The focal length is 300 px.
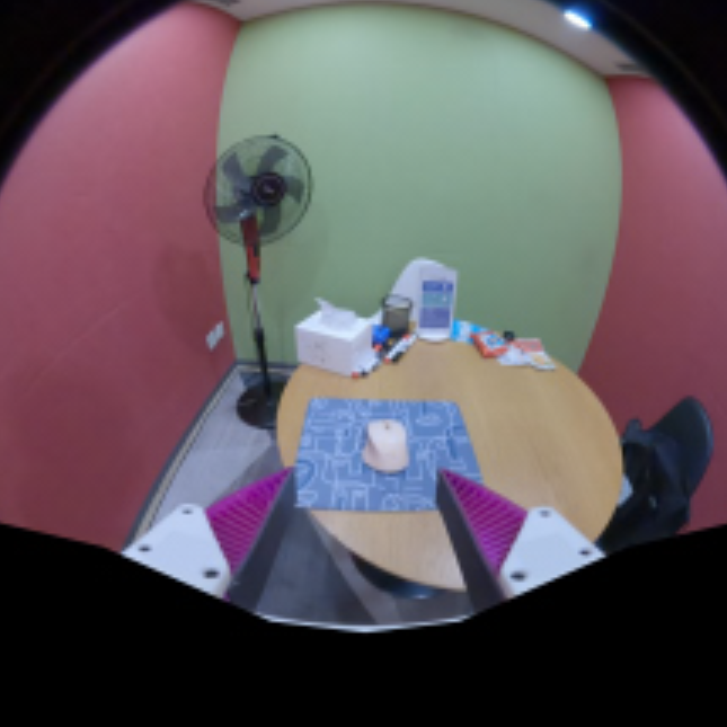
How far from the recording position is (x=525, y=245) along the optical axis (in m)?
1.340

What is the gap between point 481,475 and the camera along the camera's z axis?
0.442 meters

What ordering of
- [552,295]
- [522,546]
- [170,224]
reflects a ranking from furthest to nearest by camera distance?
[552,295] > [170,224] > [522,546]

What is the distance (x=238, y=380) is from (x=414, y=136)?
70.78 inches

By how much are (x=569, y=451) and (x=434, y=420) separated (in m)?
0.300

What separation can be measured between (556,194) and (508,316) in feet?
2.633

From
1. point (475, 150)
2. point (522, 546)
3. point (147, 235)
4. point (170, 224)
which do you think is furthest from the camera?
point (475, 150)

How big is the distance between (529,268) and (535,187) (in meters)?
0.478

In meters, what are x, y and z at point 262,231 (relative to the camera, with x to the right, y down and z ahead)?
(-0.406, -0.528, 1.054)

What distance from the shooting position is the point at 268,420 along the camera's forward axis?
60.11 inches

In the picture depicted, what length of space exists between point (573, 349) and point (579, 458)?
1573 mm

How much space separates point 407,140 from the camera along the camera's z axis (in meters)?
1.122

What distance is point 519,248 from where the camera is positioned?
1.357 metres

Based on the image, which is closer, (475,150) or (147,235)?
(147,235)

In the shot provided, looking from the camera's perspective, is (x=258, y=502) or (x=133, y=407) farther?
(x=133, y=407)

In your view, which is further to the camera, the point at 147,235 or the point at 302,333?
the point at 147,235

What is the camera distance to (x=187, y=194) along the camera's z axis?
3.521 feet

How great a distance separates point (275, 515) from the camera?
11.1 cm

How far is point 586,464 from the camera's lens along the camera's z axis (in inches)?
17.14

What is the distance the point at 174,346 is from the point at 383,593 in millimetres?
1392

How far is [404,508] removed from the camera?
38.9 cm

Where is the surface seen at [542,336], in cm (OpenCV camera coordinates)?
(113.0, -17.2, 161.9)

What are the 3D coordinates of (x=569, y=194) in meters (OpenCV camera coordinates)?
(1.148, -0.946, 1.124)
